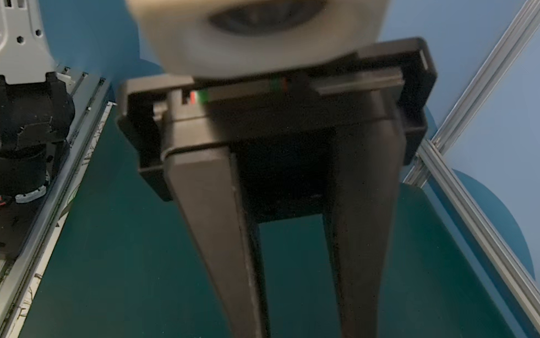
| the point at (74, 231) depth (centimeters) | 45.5 |
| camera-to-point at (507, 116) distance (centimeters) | 75.3 |
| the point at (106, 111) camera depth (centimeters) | 67.8 |
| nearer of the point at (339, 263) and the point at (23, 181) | point at (339, 263) |
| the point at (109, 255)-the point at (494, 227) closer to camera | point at (109, 255) |
